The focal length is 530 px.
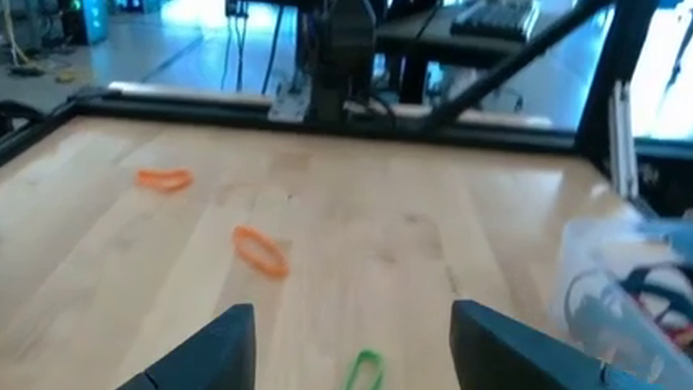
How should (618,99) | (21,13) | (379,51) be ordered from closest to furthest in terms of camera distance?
(618,99) < (379,51) < (21,13)

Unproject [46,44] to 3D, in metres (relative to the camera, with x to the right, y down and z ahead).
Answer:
(-2.404, -1.207, 4.079)

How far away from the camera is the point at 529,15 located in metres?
1.27

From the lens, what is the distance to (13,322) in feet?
1.13

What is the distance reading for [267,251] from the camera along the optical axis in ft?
1.51

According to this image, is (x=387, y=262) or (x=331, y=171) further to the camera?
(x=331, y=171)

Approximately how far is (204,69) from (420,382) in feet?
12.24

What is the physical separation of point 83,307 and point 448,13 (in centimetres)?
112.9

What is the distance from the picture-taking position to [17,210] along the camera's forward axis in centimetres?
47.7

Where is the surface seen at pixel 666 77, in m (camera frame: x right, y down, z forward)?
(2.350, -0.864, 4.138)

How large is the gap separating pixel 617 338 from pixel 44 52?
14.997 feet

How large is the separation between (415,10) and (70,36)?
393.9 centimetres

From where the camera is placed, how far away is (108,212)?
1.614 ft

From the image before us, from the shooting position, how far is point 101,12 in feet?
14.50

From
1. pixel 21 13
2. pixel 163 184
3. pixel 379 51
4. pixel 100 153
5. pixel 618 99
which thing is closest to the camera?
pixel 163 184

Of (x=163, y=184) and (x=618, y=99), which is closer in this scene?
(x=163, y=184)

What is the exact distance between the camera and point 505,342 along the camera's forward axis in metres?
0.08

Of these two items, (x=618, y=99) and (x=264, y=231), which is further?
(x=618, y=99)

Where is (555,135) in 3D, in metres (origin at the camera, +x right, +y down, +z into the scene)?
(0.293, -0.083, 0.777)

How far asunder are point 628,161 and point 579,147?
0.290 ft

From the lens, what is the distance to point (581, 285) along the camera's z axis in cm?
36.4

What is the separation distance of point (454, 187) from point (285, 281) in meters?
0.28

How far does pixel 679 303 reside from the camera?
0.37 m
